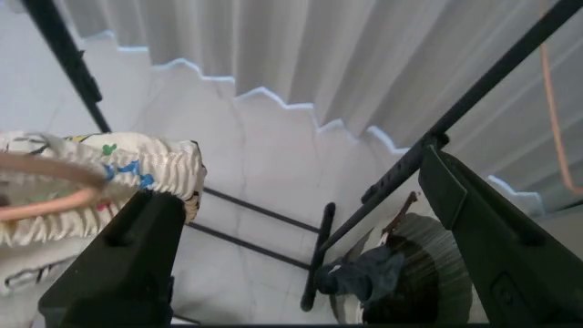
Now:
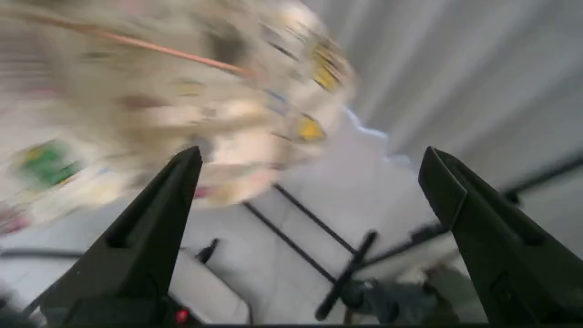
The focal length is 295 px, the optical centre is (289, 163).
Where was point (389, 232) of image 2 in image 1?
[345, 202]
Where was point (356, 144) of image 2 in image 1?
[286, 124]
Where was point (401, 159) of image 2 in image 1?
[334, 124]
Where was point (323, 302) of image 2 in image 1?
[305, 293]
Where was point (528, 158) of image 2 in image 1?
[443, 87]
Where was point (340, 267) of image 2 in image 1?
[310, 251]
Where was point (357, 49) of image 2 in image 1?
[254, 28]
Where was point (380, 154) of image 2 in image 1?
[312, 126]
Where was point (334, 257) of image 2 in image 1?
[301, 243]
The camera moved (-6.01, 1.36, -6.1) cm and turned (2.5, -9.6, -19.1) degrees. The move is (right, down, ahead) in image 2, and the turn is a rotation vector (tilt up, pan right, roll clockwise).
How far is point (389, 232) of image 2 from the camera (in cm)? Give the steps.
In image 1: (345, 202)
Lens distortion: small
Without the rotation = (345, 202) rotated by (-2.5, 9.6, 19.1) degrees = (379, 242)
Disparity in x = 379 − 389 = -10 px
Pixels from centre = 379 − 289 = 90 px
Depth = (focal length × move right − pixels from centre × move ahead) ÷ disparity = (295 × (-6.01) − 90 × (-6.1)) ÷ (-10) = (-1772.95 − (-549)) ÷ (-10) = -1223.95 ÷ (-10) = 122.4 cm
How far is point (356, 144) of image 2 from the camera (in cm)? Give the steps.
In image 1: (286, 124)
Lens distortion: small
Without the rotation = (286, 124) rotated by (-2.5, 9.6, 19.1) degrees = (346, 146)
Disparity in x = 346 − 356 = -10 px
Pixels from centre = 346 − 289 = 57 px
Depth = (focal length × move right − pixels from centre × move ahead) ÷ disparity = (295 × (-6.01) − 57 × (-6.1)) ÷ (-10) = (-1772.95 − (-347.7)) ÷ (-10) = -1425.25 ÷ (-10) = 142.5 cm
